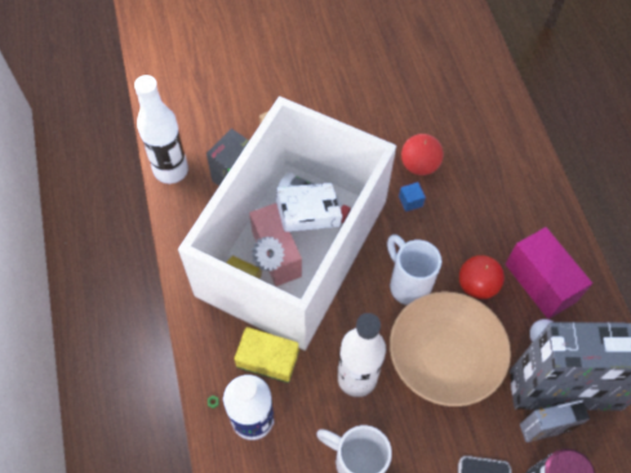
Please report the distance between the lens and the box at <554, 420>.
40.6 in
the depth at the block at <275, 230>?
46.3 in
Find the distance between the mug at <414, 264> and the block at <275, 230>.
9.1 in
Depth-wise, pixel <342, 455> or pixel <342, 5>: which comes first?
Pixel <342, 455>
Pixel <555, 272> or pixel <133, 68>, farther from camera?
Pixel <133, 68>
When you look at this picture and think about how far things are from the camera, which would you say is nearer, pixel <595, 72> or pixel <245, 264>?
Pixel <245, 264>
